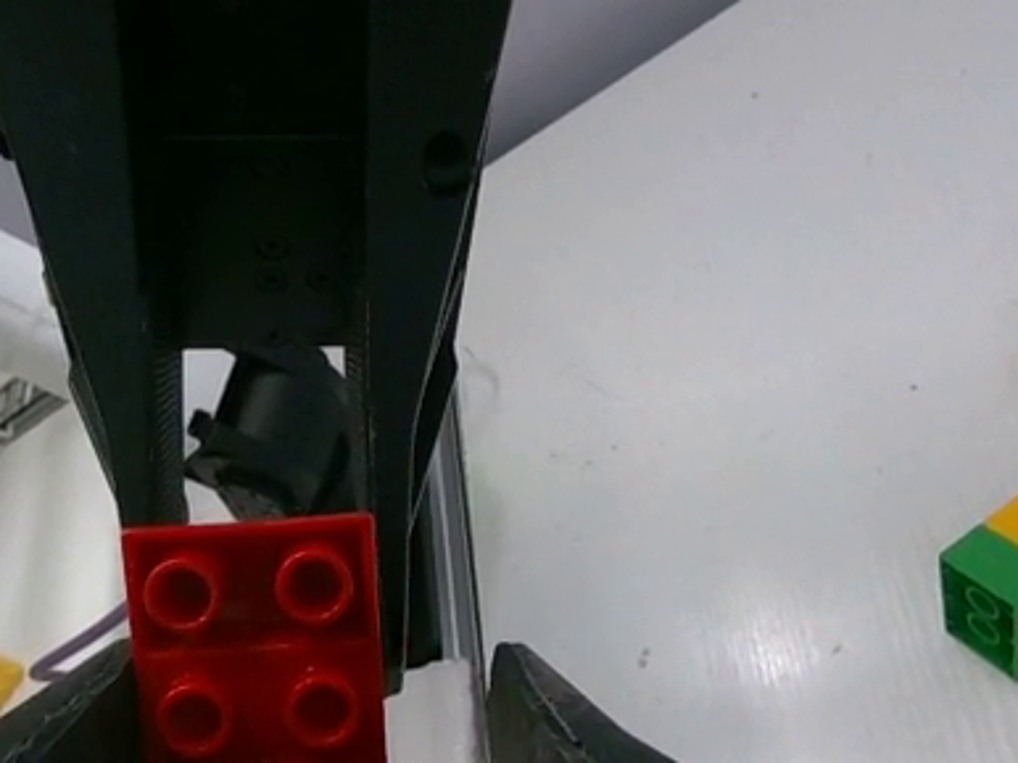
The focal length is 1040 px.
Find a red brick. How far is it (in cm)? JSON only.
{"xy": [272, 748], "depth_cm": 12.9}
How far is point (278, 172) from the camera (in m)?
0.167
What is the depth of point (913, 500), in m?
0.414
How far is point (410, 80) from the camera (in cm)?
14.1
